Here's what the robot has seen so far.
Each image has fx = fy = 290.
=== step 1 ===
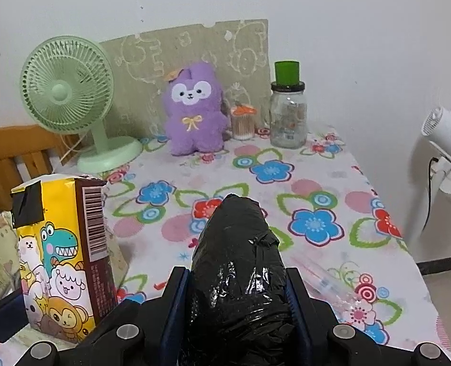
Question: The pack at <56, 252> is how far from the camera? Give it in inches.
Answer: about 4.1 in

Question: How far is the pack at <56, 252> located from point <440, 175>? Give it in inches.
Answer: about 32.5 in

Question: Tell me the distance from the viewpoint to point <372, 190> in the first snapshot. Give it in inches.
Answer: about 18.4 in

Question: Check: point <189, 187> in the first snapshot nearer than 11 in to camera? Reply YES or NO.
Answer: NO

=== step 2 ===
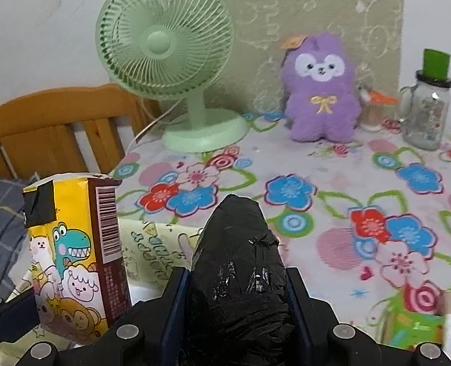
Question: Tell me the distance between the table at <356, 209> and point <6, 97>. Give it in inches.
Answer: about 41.3 in

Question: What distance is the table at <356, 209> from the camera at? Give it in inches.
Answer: about 13.9 in

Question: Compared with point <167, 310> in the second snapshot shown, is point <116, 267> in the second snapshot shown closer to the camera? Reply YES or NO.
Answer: NO

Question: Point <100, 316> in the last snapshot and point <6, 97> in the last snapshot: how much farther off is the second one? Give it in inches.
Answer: about 25.7 in

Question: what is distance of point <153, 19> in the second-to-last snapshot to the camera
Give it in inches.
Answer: about 24.6 in

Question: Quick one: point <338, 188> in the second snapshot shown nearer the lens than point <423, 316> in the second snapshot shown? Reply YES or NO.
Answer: NO

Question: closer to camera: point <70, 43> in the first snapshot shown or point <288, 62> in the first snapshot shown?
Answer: point <70, 43> in the first snapshot shown

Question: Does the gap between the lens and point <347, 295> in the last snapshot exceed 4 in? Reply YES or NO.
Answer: YES

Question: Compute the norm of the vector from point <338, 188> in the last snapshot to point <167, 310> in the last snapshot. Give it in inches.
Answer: about 14.0 in

